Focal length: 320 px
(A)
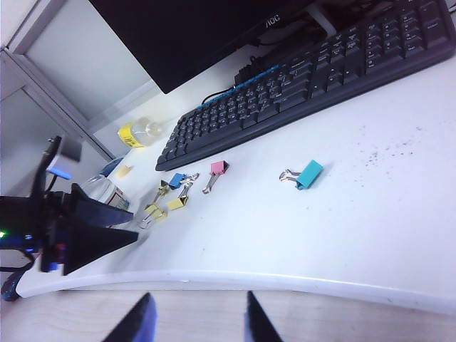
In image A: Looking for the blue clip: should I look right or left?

right

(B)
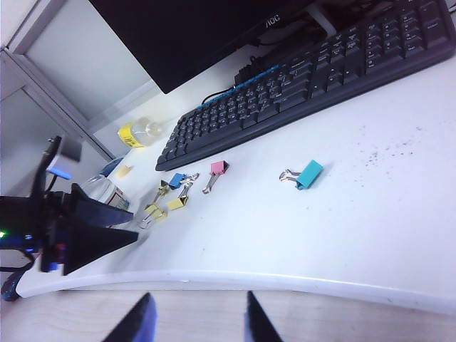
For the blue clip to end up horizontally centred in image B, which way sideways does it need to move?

left

